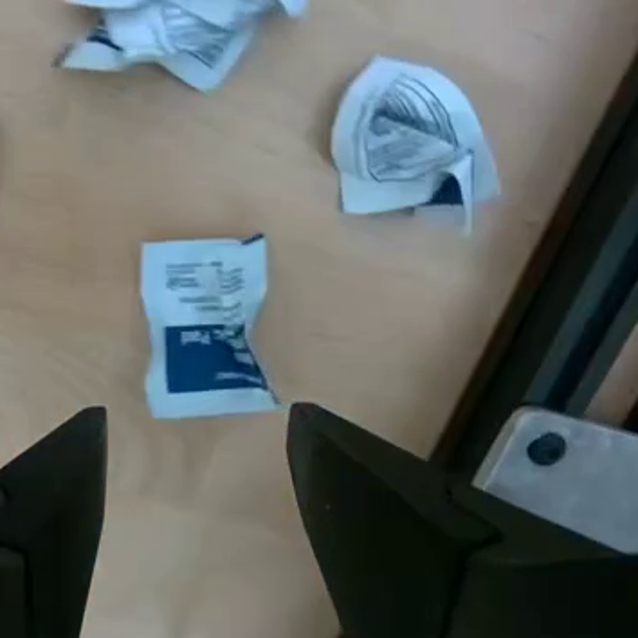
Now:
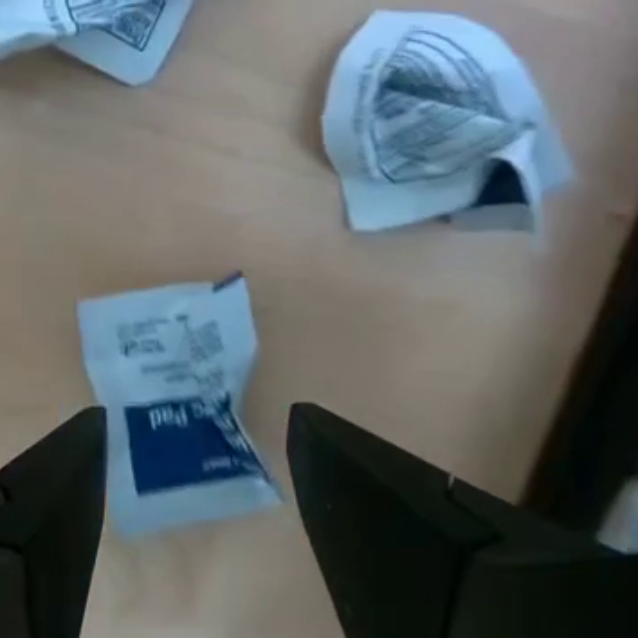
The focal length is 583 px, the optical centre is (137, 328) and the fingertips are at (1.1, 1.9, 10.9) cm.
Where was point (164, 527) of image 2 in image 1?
[184, 416]
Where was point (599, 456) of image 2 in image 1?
[501, 394]
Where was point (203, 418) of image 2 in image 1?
[221, 339]
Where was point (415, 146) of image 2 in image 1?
[394, 157]
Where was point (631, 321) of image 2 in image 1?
[532, 298]
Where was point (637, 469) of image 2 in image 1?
[522, 401]
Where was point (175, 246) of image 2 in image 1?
[216, 210]
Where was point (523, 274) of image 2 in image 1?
[459, 256]
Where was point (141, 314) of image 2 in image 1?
[185, 258]
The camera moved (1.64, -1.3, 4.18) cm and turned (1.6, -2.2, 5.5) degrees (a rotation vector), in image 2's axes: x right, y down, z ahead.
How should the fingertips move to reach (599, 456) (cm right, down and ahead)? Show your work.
Match in image 1: (501, 394)
Lens distortion: small
Without the rotation = (501, 394) rotated by (-1.6, 2.2, -5.5) degrees = (540, 375)
Shift in y = 375 − 456 = -81 px
Pixels from centre = 375 − 328 = 47 px
Depth = (focal length × move down − pixels from centre × move ahead) / shift = (583 × (-1.3) − 47 × 4.18) / (-81) = (-757.9 − 196.46) / (-81) = -954.36 / (-81) = 11.8 cm
Right of the camera = (x − centre x) × depth / focal length = (599 − 137) × 11.8 / 583 = 9.4 cm
Down from the camera = (y − centre y) × depth / focal length = (456 − 328) × 11.8 / 583 = 2.6 cm
From the fingertips = (right, down, depth) − fingertips = (9.4, 2.6, 11.8) − (1.1, 1.9, 10.9) = (8.3, 0.7, 0.9) cm
Between the fingers? no
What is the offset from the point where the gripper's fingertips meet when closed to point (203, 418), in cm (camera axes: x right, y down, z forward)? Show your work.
Match in image 1: (221, 339)
Lens distortion: small
Without the rotation = (221, 339) rotated by (-1.6, 2.2, -5.5) degrees = (245, 346)
Shift in y = 346 − 418 = -72 px
Pixels from centre = 346 − 328 = 18 px
Depth = (focal length × move down − pixels from centre × move ahead) / shift = (583 × (-1.3) − 18 × 4.18) / (-72) = (-757.9 − 75.24) / (-72) = -833.14 / (-72) = 11.6 cm
Right of the camera = (x − centre x) × depth / focal length = (203 − 137) × 11.6 / 583 = 1.3 cm
Down from the camera = (y − centre y) × depth / focal length = (418 − 328) × 11.6 / 583 = 1.8 cm
From the fingertips = (right, down, depth) − fingertips = (1.3, 1.8, 11.6) − (1.1, 1.9, 10.9) = (0.2, -0.1, 0.7) cm
Between the fingers? maybe
